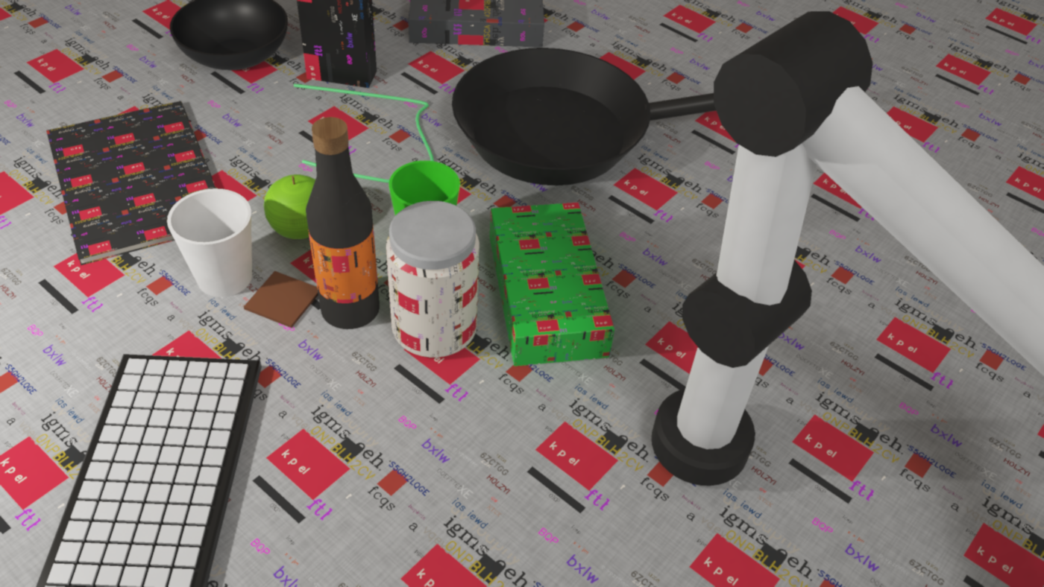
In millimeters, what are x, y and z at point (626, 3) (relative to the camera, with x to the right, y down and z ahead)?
(153, -423, 1421)

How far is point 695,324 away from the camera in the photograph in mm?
760

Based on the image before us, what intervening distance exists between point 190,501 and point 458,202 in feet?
1.49

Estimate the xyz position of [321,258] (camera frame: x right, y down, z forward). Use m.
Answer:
(-0.188, -0.033, 0.912)

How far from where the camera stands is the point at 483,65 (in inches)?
48.27

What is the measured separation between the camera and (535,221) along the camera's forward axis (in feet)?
3.40

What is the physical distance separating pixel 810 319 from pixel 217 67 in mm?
780

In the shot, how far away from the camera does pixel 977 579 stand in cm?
83.2

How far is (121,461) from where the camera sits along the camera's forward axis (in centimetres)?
84.8

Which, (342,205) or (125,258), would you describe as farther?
(125,258)

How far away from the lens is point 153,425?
0.87 meters

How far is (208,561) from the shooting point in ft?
2.60

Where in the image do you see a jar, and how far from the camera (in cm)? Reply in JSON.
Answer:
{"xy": [433, 278], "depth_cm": 87.1}

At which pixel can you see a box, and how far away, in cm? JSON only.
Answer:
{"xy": [549, 284], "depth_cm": 97.5}

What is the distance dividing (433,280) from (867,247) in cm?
52.4

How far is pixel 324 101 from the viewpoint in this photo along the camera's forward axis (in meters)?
1.23

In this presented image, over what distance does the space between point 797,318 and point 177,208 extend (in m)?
0.60

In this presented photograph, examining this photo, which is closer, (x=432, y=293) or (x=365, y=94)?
(x=432, y=293)

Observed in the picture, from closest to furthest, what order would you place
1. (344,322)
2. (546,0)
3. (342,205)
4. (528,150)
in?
(342,205), (344,322), (528,150), (546,0)
